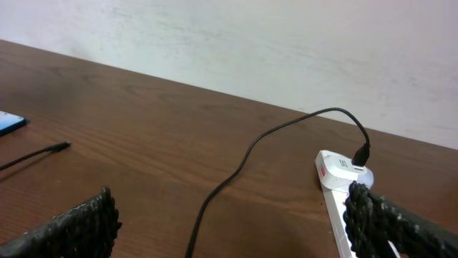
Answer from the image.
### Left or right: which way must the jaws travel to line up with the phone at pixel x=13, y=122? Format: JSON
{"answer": "left"}

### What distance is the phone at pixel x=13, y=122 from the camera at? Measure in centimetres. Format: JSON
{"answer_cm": 36.1}

